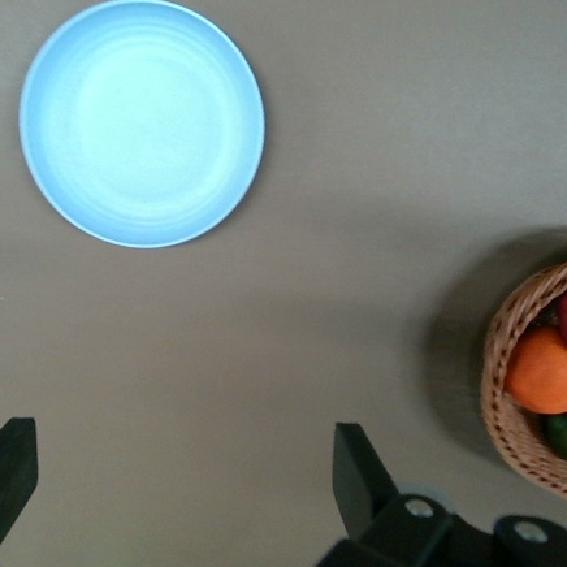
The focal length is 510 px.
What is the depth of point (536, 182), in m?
0.447
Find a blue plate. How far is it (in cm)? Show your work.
Location: (142, 118)
Edge pixels: (20, 123), (263, 123)
Apparent span = 263 - 20 = 243 px
Actual span ~ 19.8 cm
Depth = focal length * actual span / apparent span = 510 * 19.8 / 243 = 41.6 cm
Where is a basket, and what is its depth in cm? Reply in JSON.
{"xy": [515, 431], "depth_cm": 45.7}
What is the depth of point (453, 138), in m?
0.437
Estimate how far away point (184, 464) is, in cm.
51.5
